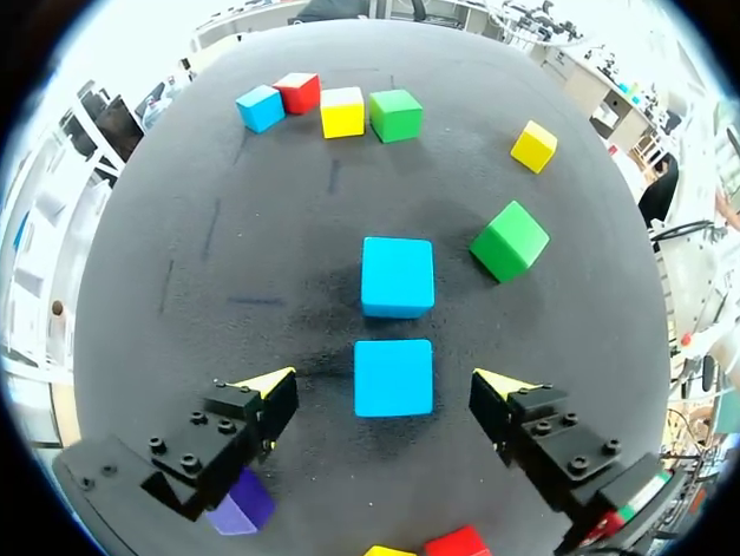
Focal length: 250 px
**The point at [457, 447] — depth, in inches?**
4.1in

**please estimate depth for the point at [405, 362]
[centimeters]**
9.2cm

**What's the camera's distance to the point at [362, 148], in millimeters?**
165mm

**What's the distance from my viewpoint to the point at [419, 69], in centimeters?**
21.9cm

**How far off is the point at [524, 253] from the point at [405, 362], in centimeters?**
8.0cm

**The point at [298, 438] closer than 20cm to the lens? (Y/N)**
Y

